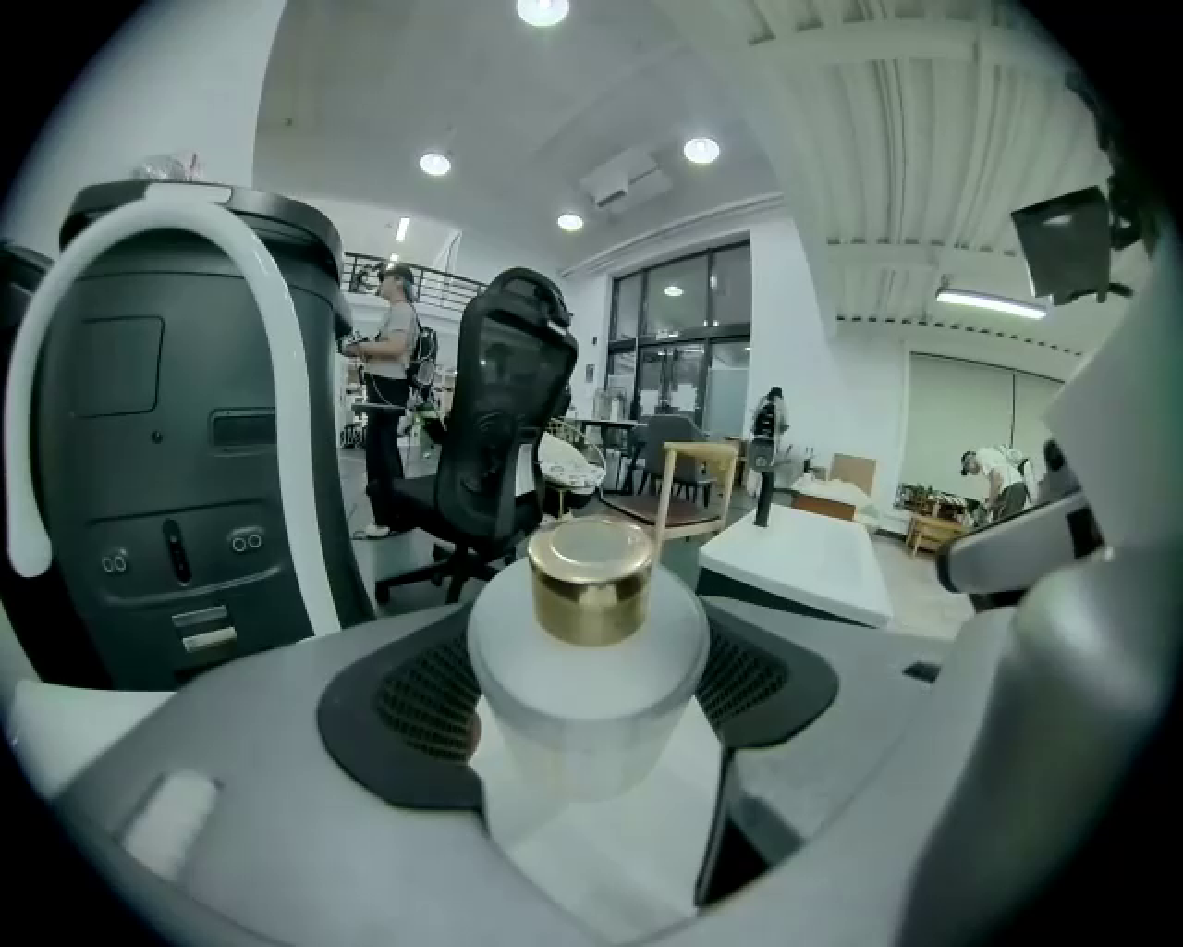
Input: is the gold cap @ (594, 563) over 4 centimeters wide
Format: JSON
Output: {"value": false}
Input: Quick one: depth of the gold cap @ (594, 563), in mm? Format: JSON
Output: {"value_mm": 54}
